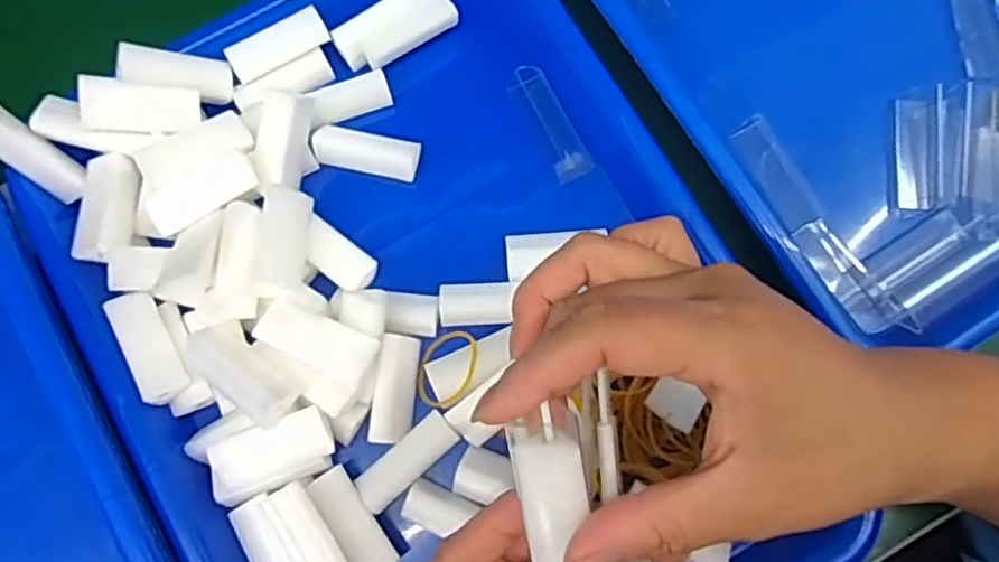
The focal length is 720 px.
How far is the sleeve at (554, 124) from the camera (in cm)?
33.4
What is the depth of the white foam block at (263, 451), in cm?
29.0
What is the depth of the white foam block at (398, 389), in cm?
30.6
